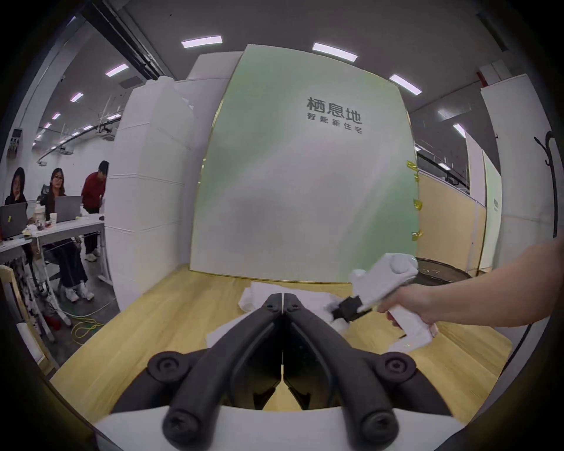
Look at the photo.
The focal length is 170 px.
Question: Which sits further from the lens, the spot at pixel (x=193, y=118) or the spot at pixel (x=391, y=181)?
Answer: The spot at pixel (x=391, y=181) is deeper.

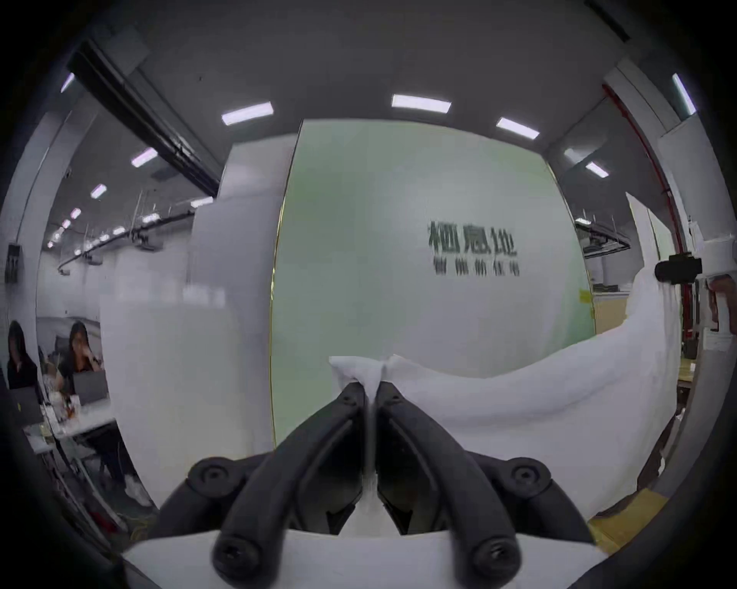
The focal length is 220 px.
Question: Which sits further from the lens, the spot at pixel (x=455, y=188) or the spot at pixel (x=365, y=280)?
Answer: The spot at pixel (x=455, y=188) is deeper.

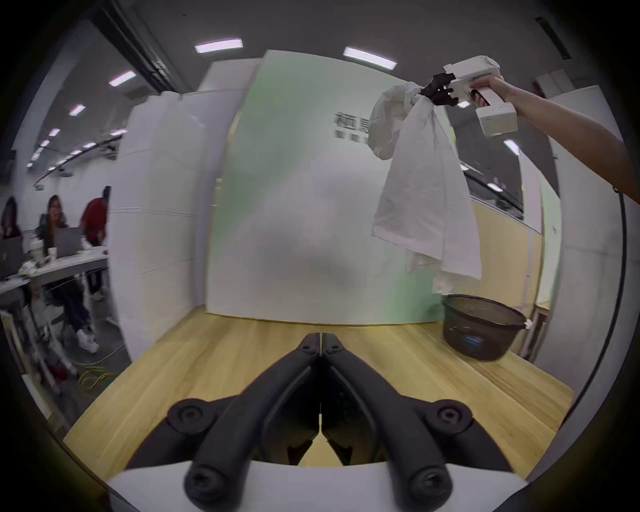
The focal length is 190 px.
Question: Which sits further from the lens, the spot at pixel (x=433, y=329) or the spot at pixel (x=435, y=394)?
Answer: The spot at pixel (x=433, y=329) is deeper.

